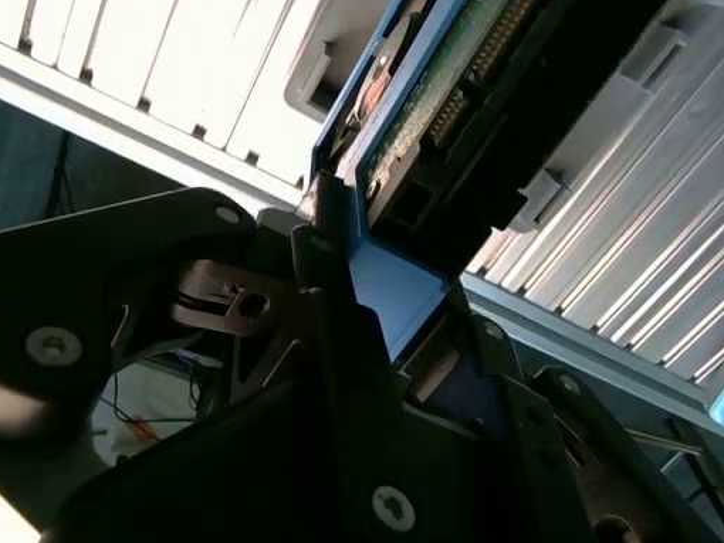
Work out how far the spot at (320,346) is from the camera's viewpoint.
approximately 8.5 cm
What's the distance from my viewpoint to the spot at (530,251)?
approximately 44.0 cm
Distance from camera: which is greater, the spot at (83,305) or the disk seen at (452,77)?
the disk seen at (452,77)
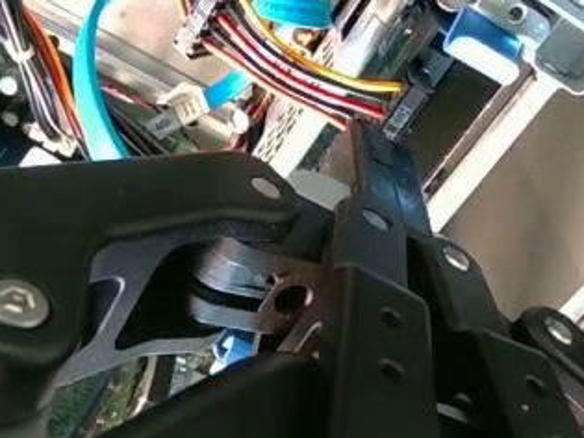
Work out how far the blue handle seen at (481,38) is from the camera's viewpoint.
approximately 15.4 cm
What's the distance from my viewpoint to the spot at (215,77)?
approximately 33.0 cm
Distance from camera: which is greater, the spot at (221,8) or the spot at (178,10)?
the spot at (178,10)
